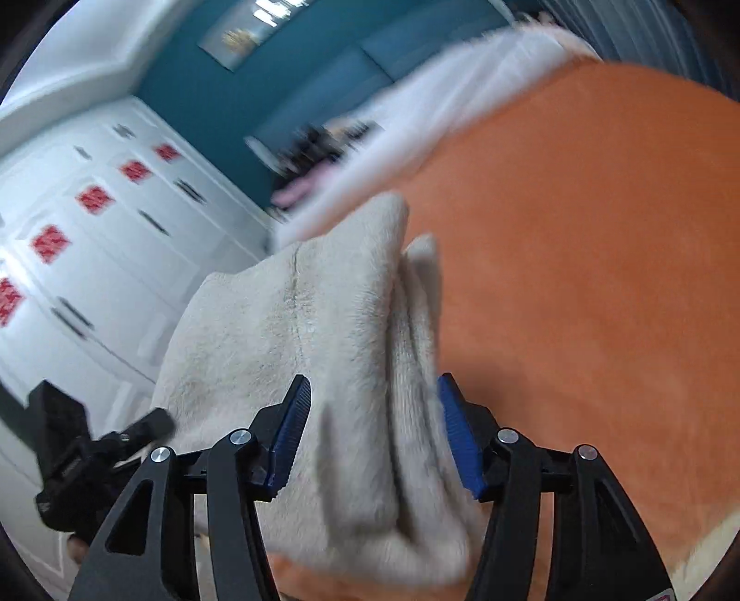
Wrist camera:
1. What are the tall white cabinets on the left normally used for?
They are used for storing clothes and other belongings.
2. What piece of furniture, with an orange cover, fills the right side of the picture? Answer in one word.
Bed
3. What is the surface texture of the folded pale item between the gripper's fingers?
Soft and fuzzy
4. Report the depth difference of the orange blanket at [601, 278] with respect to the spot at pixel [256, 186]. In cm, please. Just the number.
-171
